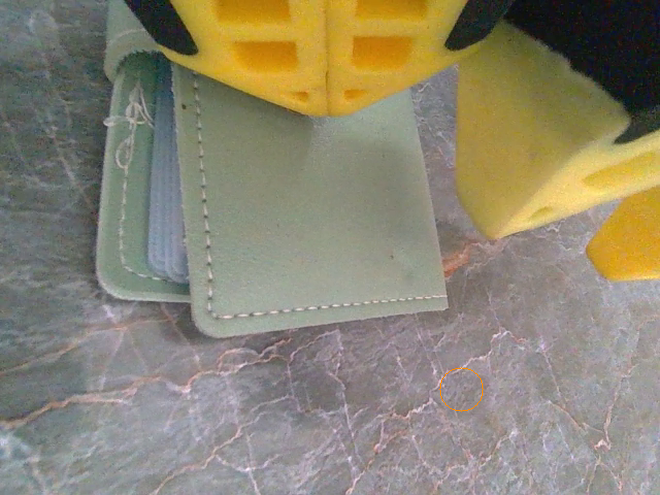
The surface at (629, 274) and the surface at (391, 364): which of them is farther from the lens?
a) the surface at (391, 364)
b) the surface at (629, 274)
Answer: b
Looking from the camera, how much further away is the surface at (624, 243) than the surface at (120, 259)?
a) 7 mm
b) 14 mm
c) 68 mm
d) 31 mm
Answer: c
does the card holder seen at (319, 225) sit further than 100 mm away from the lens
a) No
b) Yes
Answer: a
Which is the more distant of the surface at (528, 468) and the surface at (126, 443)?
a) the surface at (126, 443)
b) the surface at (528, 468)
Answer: b
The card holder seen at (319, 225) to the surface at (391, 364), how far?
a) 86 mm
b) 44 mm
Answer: b
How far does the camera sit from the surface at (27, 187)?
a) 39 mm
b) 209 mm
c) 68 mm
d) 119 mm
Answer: c
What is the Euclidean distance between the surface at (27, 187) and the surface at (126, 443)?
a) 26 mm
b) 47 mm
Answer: b
